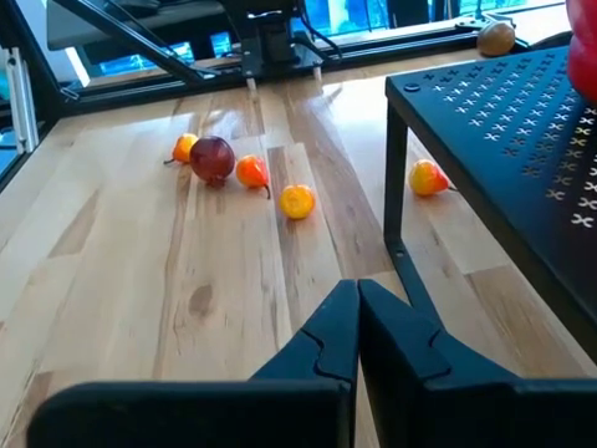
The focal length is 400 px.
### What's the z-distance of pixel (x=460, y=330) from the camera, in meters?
0.260

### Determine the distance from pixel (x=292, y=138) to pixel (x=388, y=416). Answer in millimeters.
451

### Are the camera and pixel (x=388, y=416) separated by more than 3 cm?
Yes

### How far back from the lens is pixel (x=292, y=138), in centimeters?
50.1

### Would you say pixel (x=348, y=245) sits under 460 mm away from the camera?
Yes

